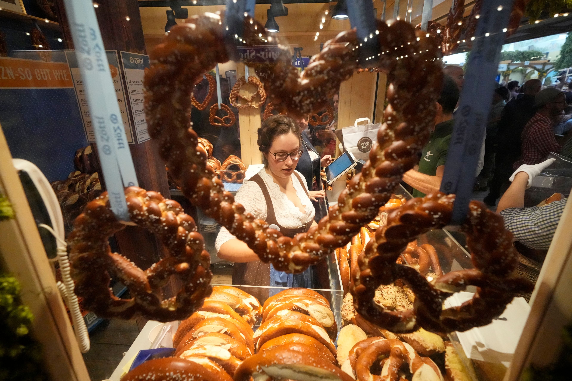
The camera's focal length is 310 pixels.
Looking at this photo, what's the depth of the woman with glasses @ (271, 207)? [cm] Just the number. 131.7
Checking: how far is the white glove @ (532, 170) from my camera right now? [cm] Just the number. 106.8
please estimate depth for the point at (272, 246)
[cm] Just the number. 70.3
